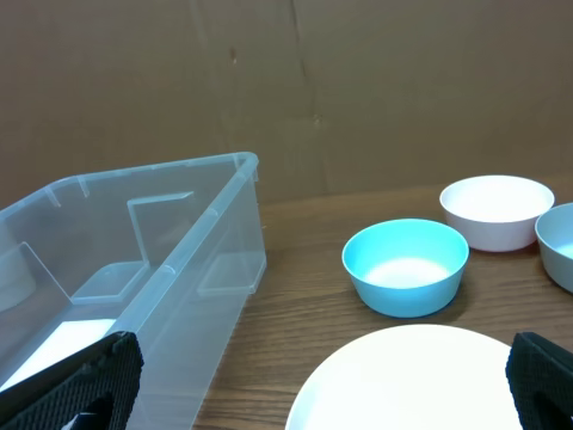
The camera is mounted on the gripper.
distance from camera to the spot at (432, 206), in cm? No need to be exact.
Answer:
53 cm
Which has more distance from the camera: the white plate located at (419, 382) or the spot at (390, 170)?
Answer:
the spot at (390, 170)
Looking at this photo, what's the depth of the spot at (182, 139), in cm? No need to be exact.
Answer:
65 cm
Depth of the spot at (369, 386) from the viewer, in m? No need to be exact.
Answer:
0.28 m
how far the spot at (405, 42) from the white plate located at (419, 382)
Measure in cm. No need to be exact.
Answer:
44 cm
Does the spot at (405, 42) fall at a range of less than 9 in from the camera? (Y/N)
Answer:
N
